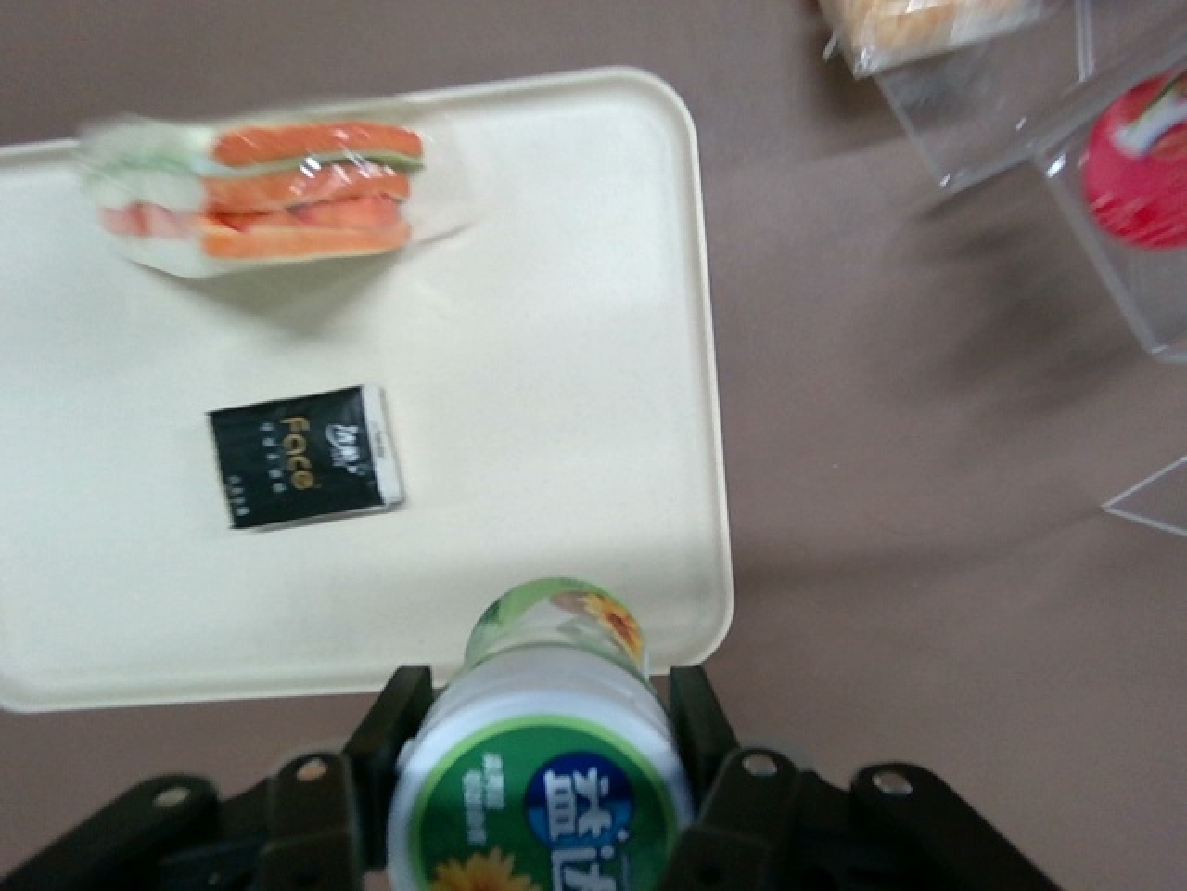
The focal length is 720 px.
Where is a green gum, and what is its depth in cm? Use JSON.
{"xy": [544, 754], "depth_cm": 11.7}
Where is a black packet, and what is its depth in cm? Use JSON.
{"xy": [306, 457], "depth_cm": 31.0}
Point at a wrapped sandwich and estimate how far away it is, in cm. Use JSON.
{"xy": [279, 188], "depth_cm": 25.1}
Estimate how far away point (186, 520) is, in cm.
34.6
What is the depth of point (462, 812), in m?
0.118
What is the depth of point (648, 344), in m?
0.324
